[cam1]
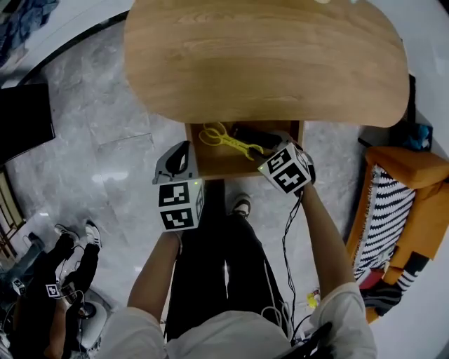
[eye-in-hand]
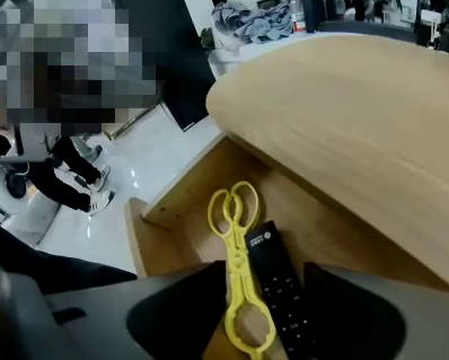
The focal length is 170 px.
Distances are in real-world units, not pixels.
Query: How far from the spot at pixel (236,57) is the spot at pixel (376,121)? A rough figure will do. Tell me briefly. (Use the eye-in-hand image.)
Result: 119 centimetres
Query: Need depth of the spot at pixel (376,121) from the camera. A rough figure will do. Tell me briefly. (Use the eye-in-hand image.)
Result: 10 centimetres or so.
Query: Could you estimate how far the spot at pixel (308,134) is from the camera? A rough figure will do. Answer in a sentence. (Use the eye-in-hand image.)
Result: I'd say 12 centimetres.
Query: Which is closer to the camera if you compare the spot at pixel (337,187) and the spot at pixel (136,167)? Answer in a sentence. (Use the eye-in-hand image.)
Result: That's the spot at pixel (337,187).
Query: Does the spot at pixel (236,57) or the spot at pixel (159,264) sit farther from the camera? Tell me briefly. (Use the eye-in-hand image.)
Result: Probably the spot at pixel (236,57).
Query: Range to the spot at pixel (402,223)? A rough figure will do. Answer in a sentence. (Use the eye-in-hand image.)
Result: Its depth is about 6 centimetres.
